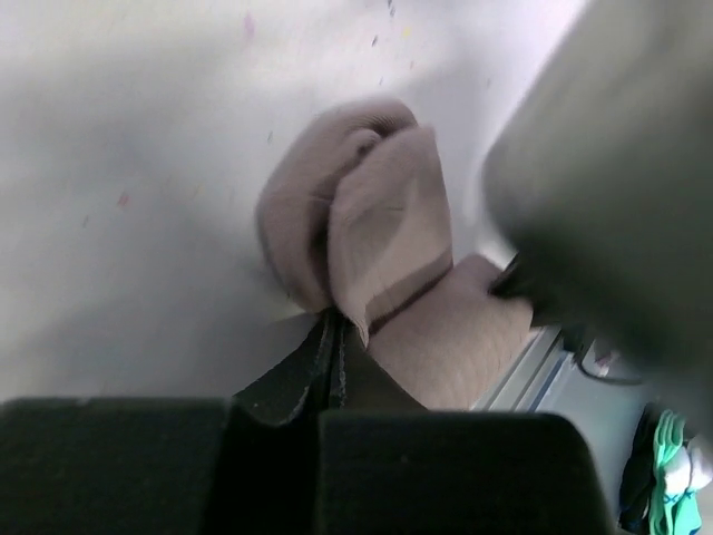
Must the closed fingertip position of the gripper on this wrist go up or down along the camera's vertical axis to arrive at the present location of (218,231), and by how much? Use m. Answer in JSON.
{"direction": "up", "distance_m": 0.028}

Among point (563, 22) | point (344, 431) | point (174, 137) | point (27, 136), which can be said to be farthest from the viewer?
point (563, 22)

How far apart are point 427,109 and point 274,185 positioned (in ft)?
0.27

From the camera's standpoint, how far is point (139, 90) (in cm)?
10.0

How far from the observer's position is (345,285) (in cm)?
13.6

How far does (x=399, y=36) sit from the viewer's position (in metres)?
0.16

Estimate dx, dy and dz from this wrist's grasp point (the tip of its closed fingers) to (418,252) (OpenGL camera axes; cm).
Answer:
(2.9, 2.4, -1.2)

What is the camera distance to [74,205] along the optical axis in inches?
3.71

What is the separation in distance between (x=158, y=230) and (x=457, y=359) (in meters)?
0.10

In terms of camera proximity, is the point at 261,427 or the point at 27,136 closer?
the point at 261,427

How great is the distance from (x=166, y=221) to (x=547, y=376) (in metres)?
0.29

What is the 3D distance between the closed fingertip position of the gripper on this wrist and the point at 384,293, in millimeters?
19

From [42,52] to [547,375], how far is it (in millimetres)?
329

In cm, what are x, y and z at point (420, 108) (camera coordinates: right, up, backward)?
(2.6, 6.5, -17.5)

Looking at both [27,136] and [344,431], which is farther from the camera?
[27,136]

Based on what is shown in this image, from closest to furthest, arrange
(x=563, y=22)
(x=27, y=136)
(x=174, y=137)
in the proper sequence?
(x=27, y=136)
(x=174, y=137)
(x=563, y=22)

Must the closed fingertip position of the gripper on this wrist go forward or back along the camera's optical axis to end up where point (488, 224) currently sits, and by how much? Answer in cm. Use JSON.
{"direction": "forward", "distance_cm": 7.9}

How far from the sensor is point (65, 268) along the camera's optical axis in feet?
0.31

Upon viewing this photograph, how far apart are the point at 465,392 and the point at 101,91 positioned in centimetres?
13.0

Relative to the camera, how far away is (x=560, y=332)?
33.0 centimetres

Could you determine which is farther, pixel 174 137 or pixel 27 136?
pixel 174 137

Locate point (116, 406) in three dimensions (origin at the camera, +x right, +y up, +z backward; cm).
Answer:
(-1.9, -1.1, -3.4)

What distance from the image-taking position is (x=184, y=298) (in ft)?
0.38

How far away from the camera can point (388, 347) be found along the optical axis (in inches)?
5.72

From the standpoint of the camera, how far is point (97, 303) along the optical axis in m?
0.10

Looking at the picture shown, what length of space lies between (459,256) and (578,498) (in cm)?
18.7

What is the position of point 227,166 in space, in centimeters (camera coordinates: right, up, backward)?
(-3.5, 2.8, -11.9)
